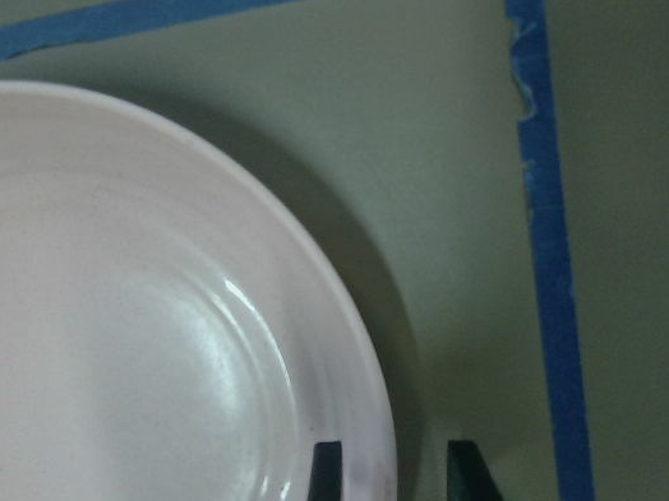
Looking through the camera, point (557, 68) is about 15.7 cm away.
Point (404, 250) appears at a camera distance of 16.8 cm.
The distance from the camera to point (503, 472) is 17.1 cm.
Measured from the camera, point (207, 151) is 15.9 cm away.
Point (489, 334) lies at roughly 16.7 cm from the camera.
